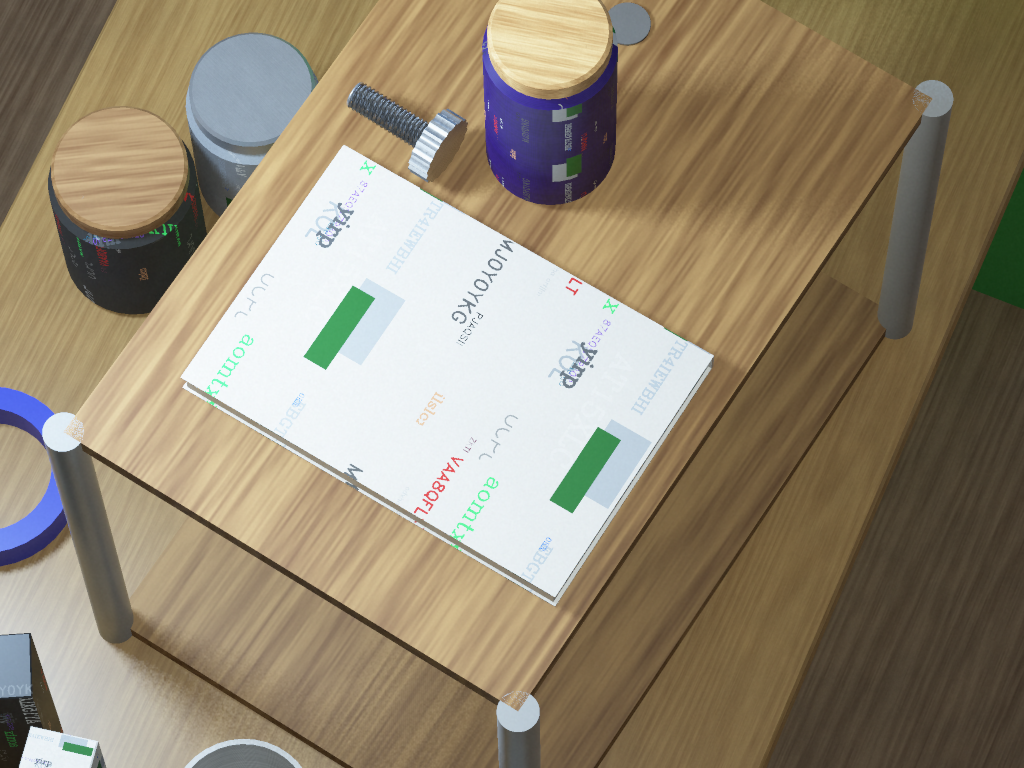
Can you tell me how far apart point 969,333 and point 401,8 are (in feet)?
3.294

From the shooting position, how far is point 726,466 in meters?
2.697

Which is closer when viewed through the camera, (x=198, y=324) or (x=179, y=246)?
(x=198, y=324)

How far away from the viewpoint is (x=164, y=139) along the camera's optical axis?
2.656m

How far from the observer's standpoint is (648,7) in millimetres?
2478

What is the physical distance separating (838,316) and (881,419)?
0.217ft

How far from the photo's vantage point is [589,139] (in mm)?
2369

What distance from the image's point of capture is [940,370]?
133.03 inches

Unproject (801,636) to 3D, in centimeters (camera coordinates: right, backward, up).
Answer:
(16.6, -267.0, -14.5)

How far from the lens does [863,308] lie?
2.733 metres

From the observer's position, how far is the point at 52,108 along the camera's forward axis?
3.465 metres

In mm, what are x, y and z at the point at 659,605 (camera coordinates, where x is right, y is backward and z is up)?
(85, -2665, -127)

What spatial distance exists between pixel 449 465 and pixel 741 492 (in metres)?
0.364

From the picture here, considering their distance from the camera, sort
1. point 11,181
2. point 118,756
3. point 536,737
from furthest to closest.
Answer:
point 11,181 > point 118,756 > point 536,737

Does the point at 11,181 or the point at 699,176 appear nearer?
the point at 699,176

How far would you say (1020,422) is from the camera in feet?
11.034

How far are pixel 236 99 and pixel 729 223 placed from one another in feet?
1.209
